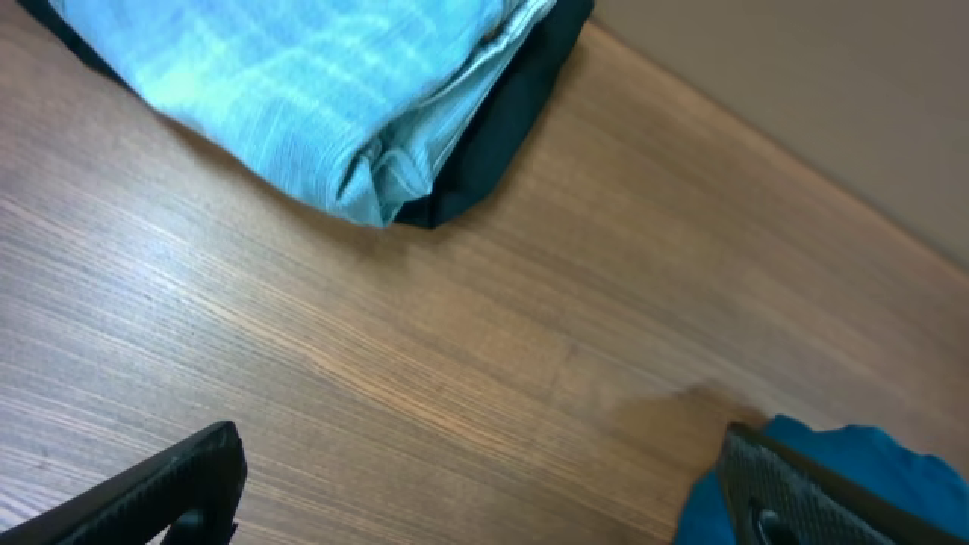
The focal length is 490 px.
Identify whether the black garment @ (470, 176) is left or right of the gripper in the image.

left

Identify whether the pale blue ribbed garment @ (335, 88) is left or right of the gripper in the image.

left

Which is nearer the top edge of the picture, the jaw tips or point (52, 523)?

the jaw tips

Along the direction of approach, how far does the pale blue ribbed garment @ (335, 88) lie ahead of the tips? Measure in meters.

0.204

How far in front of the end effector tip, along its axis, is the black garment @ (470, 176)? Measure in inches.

10.6

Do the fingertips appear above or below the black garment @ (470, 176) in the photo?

below

